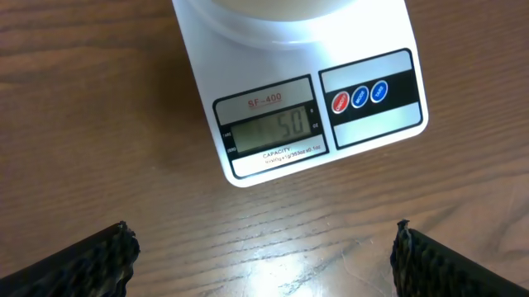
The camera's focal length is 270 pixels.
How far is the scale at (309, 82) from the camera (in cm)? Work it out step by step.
Physical size ≈ 14.7 cm
Edges: (201, 96), (413, 35)
Size in pixels = √((413 - 201)² + (96 - 35)²) = 221 px
Depth = focal length × physical size / size in pixels = 270 × 14.7 / 221 = 18.0 cm
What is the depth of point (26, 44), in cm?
18.1
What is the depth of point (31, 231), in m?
0.182
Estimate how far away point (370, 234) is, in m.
0.203
